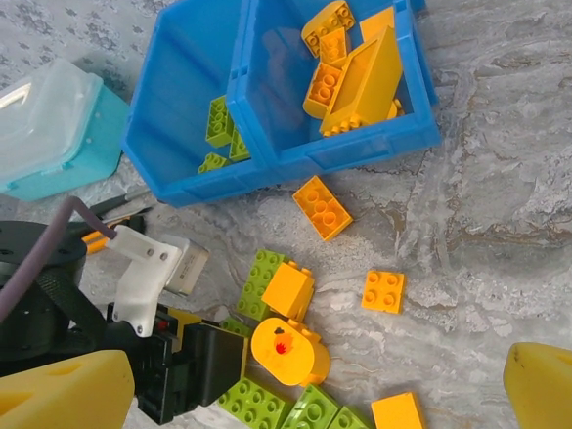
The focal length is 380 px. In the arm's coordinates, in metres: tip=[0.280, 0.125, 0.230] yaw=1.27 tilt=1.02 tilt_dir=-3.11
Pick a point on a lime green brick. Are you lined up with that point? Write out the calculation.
Lime green brick: at (250, 307)
Where the gripper would land if lowered vertically: (469, 399)
Gap right in the picture ≈ -0.171 m
Gap up in the picture ≈ 0.084 m
Picture right, in the arm's axes = (cos(yaw), sin(yaw)) = (cos(1.27), sin(1.27)) = (0.296, 0.955)
Picture up, in the arm's axes = (-sin(yaw), cos(yaw)) = (-0.955, 0.296)
Move = gap right × picture right + gap up × picture up = -0.171 × (0.296, 0.955) + 0.084 × (-0.955, 0.296) = (-0.131, -0.138) m
New position = tip + move = (0.280, 0.125) + (-0.131, -0.138) = (0.149, -0.013) m
Distance to move = √((-0.131)² + (-0.138)²) = 0.190 m
Lined up (within 0.02 m)? 0.190 ≥ 0.02, so no
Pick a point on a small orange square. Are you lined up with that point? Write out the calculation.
Small orange square: at (383, 295)
Where the gripper would land if lowered vertically: (469, 399)
Gap right in the picture ≈ -0.048 m
Gap up in the picture ≈ 0.078 m
Picture right, in the arm's axes = (cos(yaw), sin(yaw)) = (cos(1.27), sin(1.27)) = (0.296, 0.955)
Picture up, in the arm's axes = (-sin(yaw), cos(yaw)) = (-0.955, 0.296)
Move = gap right × picture right + gap up × picture up = -0.048 × (0.296, 0.955) + 0.078 × (-0.955, 0.296) = (-0.089, -0.023) m
New position = tip + move = (0.280, 0.125) + (-0.089, -0.023) = (0.191, 0.102) m
Distance to move = √((-0.089)² + (-0.023)²) = 0.092 m
Lined up (within 0.02 m)? 0.092 ≥ 0.02, so no
